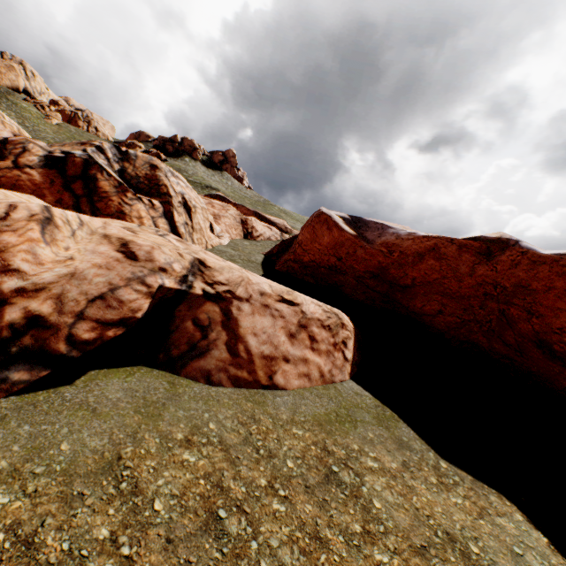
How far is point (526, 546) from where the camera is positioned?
6.54 m

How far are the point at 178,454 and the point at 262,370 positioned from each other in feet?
12.2

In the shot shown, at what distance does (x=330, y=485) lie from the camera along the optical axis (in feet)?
21.8

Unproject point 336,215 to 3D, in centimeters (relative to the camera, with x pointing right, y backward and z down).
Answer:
(388, -2052, -490)

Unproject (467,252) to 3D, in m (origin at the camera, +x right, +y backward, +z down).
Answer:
(9.85, -15.12, -1.63)

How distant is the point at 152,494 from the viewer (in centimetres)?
529

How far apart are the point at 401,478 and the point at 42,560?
24.2 feet

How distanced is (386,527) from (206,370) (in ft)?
19.4

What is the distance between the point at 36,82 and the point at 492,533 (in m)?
121

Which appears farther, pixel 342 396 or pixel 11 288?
pixel 342 396

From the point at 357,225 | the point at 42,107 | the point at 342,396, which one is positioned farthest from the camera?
the point at 42,107

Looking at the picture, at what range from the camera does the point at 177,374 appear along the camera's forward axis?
845cm

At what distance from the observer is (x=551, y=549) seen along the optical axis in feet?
21.7

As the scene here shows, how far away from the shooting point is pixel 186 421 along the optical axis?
7.05 m

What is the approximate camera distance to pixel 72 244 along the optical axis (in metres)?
7.90

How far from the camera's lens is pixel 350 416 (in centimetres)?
909

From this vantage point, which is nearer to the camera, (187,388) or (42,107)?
(187,388)

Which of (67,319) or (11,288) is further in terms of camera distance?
(67,319)

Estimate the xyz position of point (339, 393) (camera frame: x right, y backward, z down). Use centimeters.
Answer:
(200, -1007, 392)

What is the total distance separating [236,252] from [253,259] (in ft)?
6.02

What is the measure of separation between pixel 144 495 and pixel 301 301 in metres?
8.09

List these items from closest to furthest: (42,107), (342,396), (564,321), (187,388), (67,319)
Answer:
1. (67,319)
2. (187,388)
3. (342,396)
4. (564,321)
5. (42,107)

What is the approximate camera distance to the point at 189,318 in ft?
30.3
